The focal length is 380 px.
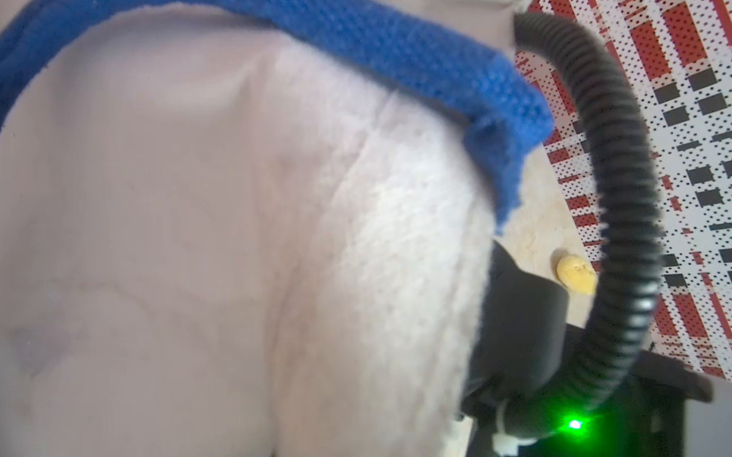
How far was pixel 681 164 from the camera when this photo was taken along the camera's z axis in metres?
0.59

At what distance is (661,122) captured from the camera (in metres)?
0.58

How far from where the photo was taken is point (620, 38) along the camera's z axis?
0.57 metres

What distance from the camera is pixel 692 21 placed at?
20.62 inches

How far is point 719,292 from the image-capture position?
0.62m

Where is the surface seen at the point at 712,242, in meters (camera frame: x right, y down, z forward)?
(0.459, 0.017, 0.604)

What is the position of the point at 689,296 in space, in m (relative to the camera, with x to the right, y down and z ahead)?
(0.465, 0.093, 0.649)

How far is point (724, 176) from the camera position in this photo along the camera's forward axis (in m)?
0.57

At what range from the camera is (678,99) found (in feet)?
1.84

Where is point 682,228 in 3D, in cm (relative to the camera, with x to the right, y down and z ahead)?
(43.5, -0.1, 61.8)

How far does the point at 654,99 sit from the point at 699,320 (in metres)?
0.32

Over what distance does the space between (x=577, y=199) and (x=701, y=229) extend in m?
0.15

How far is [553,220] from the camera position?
60.7cm

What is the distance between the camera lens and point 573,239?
62.8 centimetres
